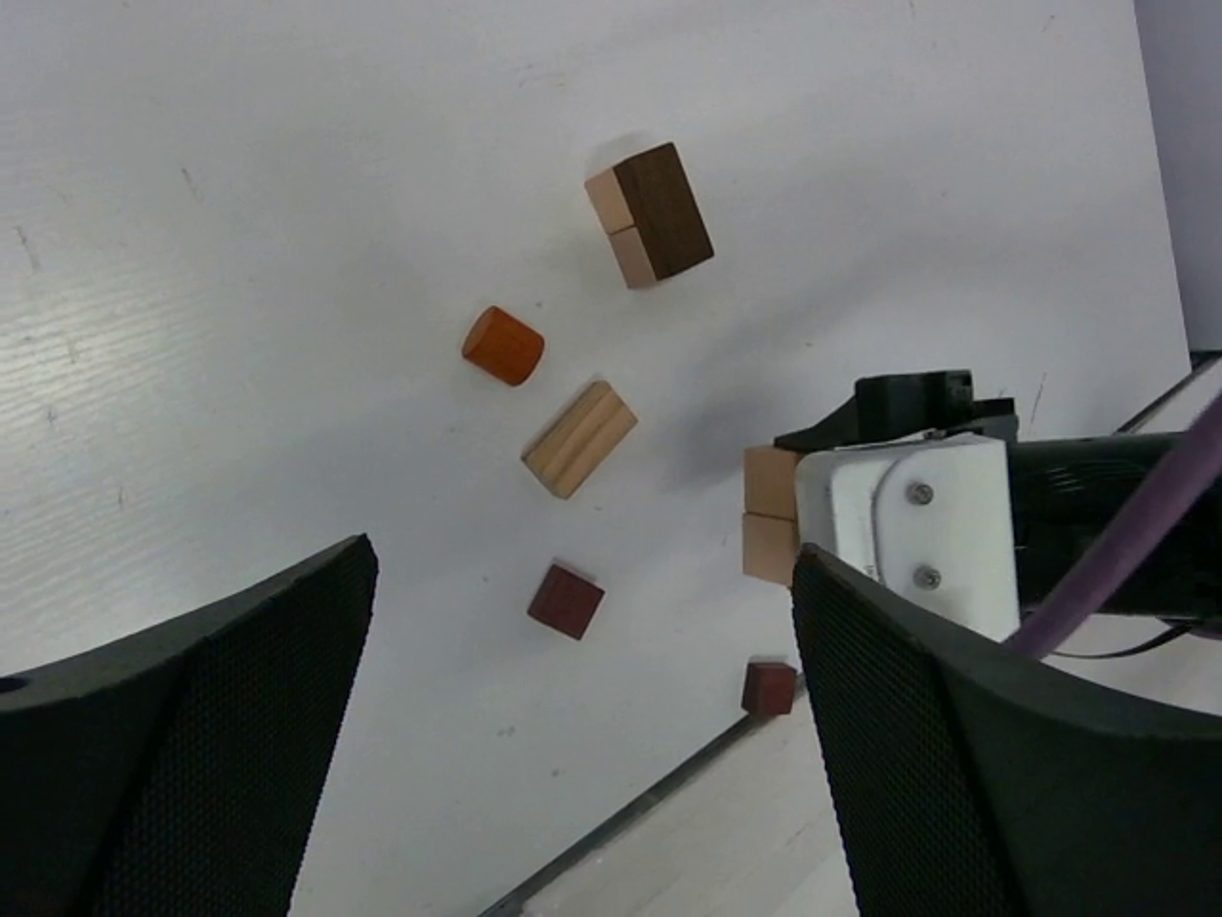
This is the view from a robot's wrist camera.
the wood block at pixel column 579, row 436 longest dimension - 6.2 centimeters
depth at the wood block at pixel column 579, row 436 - 38.7 centimeters
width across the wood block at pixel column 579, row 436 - 3.2 centimeters
